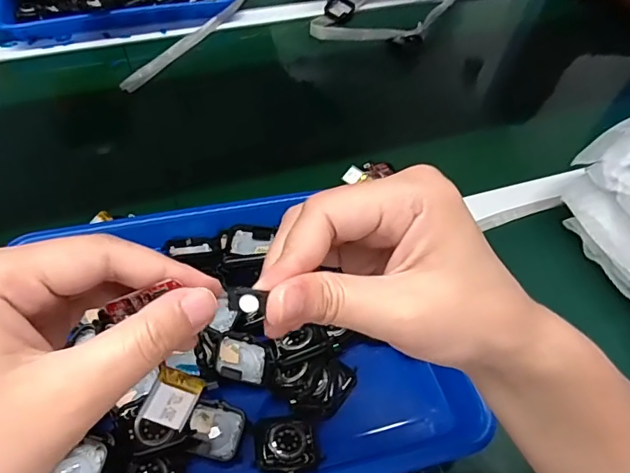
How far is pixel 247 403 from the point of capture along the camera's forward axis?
33.2 cm

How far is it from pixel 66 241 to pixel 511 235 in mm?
441

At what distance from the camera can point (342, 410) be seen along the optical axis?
34.5 cm

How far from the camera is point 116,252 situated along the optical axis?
0.502 ft

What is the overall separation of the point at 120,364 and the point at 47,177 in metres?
0.985

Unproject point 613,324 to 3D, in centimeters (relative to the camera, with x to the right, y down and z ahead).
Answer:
(25.0, 7.5, 43.0)

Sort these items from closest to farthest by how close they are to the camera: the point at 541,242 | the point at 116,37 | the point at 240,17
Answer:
the point at 541,242, the point at 116,37, the point at 240,17

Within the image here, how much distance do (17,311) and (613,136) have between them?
488mm

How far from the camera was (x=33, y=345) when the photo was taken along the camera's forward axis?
0.441 feet

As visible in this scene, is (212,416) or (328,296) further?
(212,416)

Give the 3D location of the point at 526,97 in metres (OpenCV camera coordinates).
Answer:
(0.455, -0.300, 1.128)

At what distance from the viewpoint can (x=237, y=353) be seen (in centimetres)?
34.7

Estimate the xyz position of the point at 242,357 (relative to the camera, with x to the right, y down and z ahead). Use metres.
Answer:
(-0.054, 0.090, 0.349)

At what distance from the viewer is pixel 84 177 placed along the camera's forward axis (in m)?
1.050

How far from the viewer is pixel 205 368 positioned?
327 mm

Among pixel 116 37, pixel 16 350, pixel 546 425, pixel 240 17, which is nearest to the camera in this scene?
pixel 16 350

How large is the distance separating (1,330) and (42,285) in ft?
0.057

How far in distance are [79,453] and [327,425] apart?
0.535 ft

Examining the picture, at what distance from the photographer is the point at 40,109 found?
0.959 m

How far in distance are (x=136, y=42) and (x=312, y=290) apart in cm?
62.3

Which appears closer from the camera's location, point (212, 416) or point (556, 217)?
point (212, 416)

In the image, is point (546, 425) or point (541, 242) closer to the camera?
point (546, 425)

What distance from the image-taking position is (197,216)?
43.7cm
